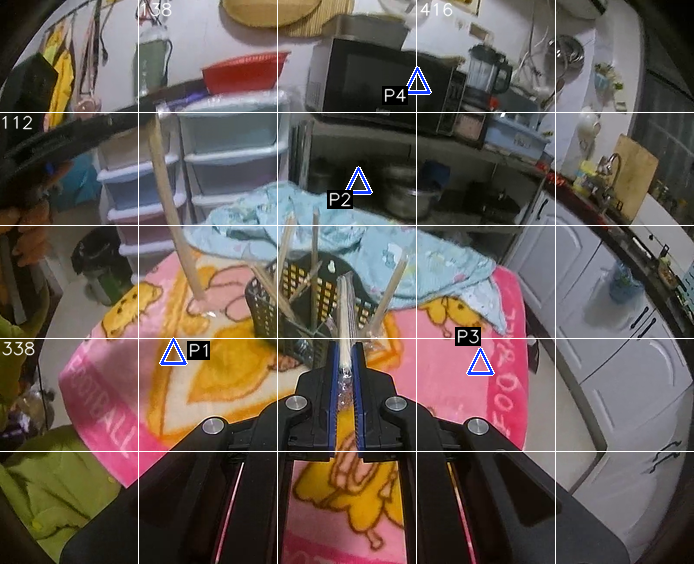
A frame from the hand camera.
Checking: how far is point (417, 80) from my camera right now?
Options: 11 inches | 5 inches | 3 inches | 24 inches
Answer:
24 inches
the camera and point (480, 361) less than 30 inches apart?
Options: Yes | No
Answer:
Yes
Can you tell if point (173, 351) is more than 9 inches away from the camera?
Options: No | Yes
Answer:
Yes
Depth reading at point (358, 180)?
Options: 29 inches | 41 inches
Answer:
41 inches
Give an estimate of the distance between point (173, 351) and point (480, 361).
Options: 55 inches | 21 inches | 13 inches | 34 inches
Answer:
21 inches
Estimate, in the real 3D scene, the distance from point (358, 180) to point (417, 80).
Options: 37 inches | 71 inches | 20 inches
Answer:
20 inches
